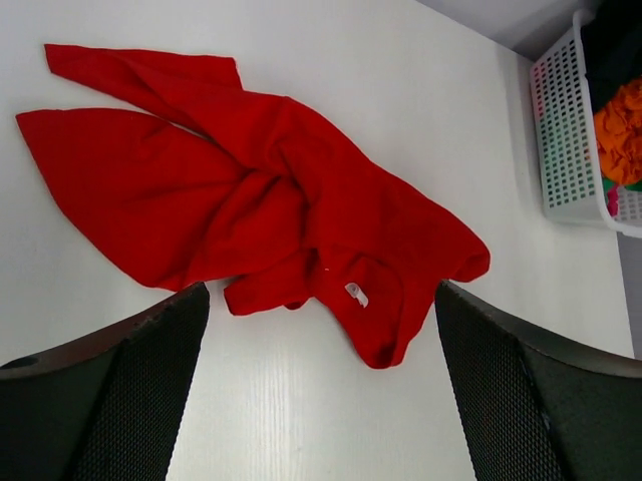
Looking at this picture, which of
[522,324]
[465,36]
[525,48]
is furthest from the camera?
[525,48]

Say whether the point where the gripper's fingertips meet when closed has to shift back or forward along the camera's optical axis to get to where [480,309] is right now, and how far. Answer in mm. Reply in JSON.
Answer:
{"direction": "back", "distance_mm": 38}

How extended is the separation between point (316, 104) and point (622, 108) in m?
0.539

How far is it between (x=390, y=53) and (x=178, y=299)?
497mm

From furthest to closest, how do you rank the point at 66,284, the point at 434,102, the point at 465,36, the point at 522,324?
the point at 465,36, the point at 434,102, the point at 66,284, the point at 522,324

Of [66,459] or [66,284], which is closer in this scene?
[66,459]

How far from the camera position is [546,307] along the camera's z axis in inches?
23.62

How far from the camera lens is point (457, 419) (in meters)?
0.474

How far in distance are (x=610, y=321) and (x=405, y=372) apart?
19.02 inches

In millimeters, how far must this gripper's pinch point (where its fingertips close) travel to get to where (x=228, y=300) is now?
204

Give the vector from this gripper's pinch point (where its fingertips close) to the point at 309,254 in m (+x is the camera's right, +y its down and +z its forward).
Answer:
(-0.013, -0.008, 0.229)

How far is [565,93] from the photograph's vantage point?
59.3cm

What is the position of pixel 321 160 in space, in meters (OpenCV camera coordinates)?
(-0.003, -0.079, 0.373)

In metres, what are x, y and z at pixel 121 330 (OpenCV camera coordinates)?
(-0.050, 0.022, 0.097)

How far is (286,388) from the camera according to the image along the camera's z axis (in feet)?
1.222

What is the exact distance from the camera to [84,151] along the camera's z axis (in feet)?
1.035

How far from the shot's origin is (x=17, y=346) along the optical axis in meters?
0.277

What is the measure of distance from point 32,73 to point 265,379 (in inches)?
12.65

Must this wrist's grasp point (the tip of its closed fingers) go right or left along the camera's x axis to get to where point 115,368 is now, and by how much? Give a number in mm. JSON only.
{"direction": "left", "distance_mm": 43}

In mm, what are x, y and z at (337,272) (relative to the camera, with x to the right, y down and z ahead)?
(12, 27, 374)

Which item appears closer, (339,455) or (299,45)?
(339,455)

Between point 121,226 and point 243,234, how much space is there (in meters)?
0.097

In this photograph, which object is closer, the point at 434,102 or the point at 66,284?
the point at 66,284

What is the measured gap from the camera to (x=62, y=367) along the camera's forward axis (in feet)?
0.235

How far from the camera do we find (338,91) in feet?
1.518

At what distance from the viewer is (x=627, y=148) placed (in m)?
0.651

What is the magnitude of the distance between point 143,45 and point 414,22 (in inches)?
14.84
